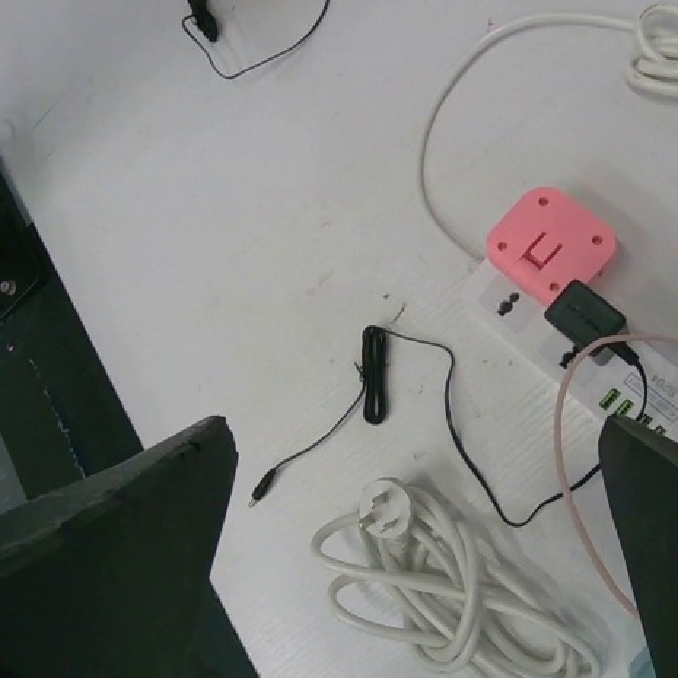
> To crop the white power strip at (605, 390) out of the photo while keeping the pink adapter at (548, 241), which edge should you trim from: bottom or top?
bottom
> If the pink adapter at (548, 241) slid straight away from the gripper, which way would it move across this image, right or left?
right
